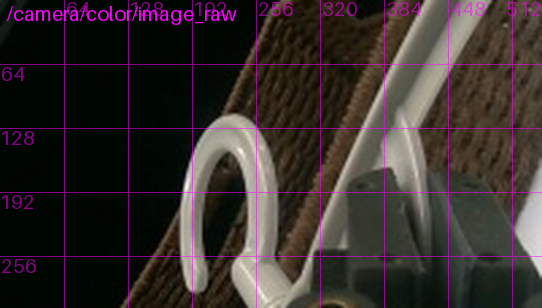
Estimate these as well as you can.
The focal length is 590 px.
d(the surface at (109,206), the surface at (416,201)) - 104.0 centimeters
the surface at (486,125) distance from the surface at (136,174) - 88.1 centimeters
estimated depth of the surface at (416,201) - 10.4 centimeters
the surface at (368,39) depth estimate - 48.8 centimeters
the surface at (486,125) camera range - 30.5 centimeters
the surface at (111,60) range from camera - 108.7 centimeters
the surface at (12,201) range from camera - 103.8 centimeters
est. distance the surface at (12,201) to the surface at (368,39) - 76.7 centimeters
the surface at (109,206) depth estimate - 109.3 centimeters
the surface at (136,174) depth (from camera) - 111.0 centimeters
